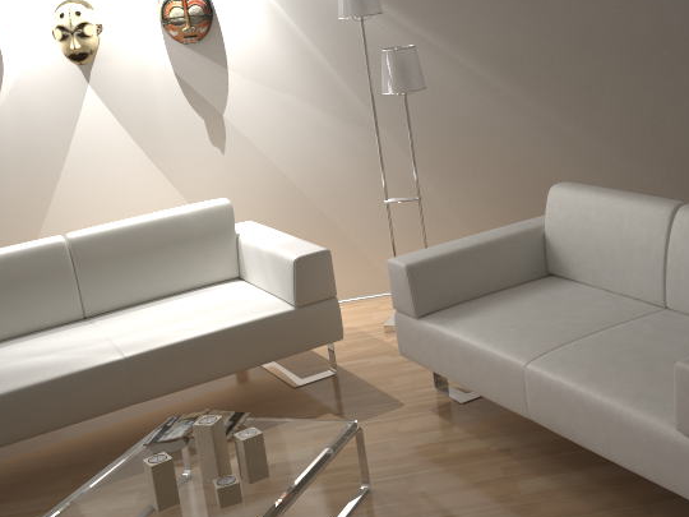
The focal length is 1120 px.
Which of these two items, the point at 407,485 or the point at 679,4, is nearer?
the point at 407,485

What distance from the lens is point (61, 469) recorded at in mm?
4397

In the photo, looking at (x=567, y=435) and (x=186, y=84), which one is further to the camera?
(x=186, y=84)

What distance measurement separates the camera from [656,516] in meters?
3.33

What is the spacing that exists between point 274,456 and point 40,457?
1.37 m

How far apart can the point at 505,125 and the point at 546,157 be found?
0.90ft

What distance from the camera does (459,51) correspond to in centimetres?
555

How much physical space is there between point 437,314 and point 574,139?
1.89 meters

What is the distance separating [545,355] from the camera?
3.61 m

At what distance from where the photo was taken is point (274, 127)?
563 cm

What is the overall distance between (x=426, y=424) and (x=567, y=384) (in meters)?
0.93

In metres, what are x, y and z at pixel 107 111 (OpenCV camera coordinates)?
(-1.17, -0.73, 5.60)

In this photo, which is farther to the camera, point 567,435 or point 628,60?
point 628,60

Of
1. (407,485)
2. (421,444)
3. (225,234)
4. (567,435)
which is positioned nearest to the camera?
(567,435)

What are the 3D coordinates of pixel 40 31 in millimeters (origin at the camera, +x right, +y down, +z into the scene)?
(-1484, -1111, 5497)

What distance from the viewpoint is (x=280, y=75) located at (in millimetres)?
5573

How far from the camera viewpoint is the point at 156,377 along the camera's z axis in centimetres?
437

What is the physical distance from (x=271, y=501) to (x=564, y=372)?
3.11ft

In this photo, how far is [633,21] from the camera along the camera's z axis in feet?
18.1

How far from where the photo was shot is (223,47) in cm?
553

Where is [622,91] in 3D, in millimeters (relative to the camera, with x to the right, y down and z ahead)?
(1429, -853, 5618)

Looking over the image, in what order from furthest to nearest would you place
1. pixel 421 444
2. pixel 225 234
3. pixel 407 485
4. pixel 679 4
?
1. pixel 679 4
2. pixel 225 234
3. pixel 421 444
4. pixel 407 485

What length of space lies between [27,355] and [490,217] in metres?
2.42
